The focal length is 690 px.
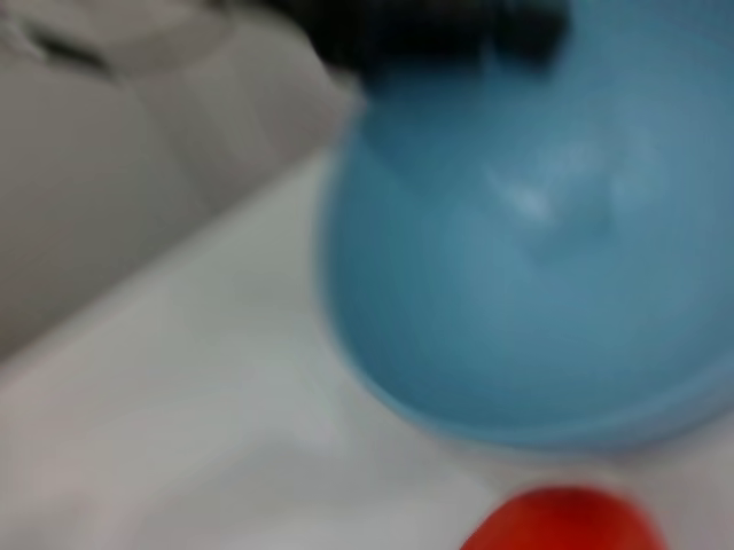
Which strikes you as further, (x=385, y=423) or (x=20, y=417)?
(x=20, y=417)

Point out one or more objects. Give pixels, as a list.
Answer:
- orange (568,521)
- blue bowl (539,251)

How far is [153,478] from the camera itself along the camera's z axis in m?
0.47

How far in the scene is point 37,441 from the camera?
1.855 feet

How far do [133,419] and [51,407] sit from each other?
110 mm

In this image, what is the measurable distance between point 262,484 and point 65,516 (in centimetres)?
15.7

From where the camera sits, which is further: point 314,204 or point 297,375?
point 314,204

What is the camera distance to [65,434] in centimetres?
55.7

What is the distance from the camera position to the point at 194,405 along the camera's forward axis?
51.8cm

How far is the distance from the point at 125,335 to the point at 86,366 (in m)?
0.04

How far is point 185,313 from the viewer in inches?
24.62

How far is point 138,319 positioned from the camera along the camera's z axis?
0.65 m

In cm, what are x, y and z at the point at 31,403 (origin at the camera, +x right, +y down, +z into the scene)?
(-30.0, 11.2, 61.3)

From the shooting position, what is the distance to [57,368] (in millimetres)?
644

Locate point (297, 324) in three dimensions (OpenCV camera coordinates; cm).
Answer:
(-6.0, 3.8, 54.0)

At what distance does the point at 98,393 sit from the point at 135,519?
6.52 inches

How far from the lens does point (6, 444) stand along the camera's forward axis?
0.58m

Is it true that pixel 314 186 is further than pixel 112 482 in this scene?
Yes
